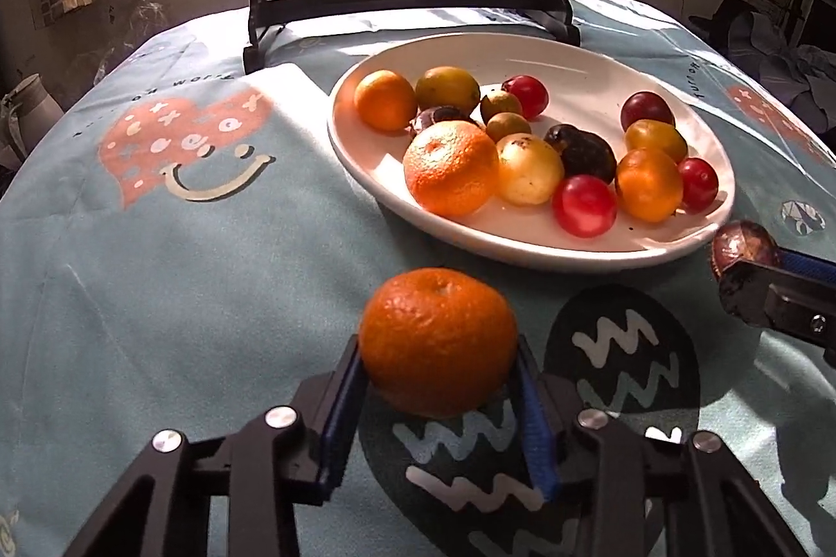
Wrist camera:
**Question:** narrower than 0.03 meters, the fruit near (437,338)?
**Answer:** No

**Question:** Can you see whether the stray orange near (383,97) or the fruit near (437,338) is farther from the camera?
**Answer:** It's the stray orange.

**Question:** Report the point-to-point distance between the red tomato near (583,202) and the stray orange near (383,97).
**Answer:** 0.129 meters or so.

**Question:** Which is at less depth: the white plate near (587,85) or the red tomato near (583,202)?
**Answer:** The red tomato is closer.

